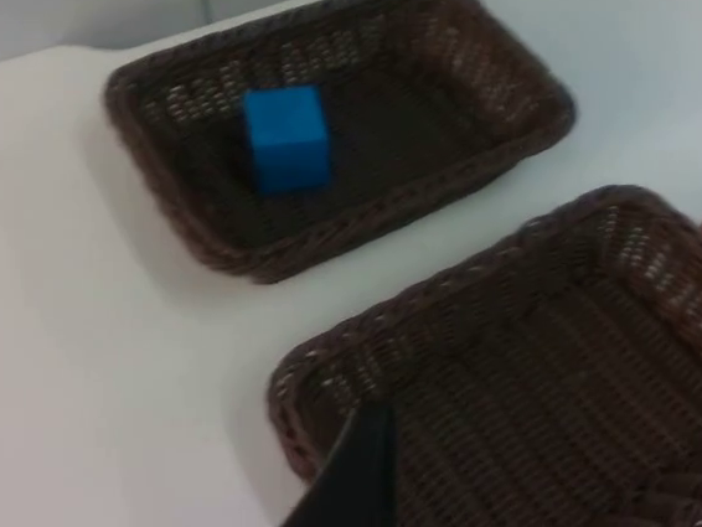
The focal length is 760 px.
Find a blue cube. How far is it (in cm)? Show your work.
Pixel: (288, 133)
Edges: (281, 89), (295, 188)
Size in pixels = sqrt((295 - 281)**2 + (188 - 89)**2) = 100 px
Actual size ~ 6.8 cm
Distance = focal length * actual size / size in pixels = 760 * 6.8 / 100 = 51.7 cm
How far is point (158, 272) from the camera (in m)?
0.509
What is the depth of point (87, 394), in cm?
45.6
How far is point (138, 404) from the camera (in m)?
0.455
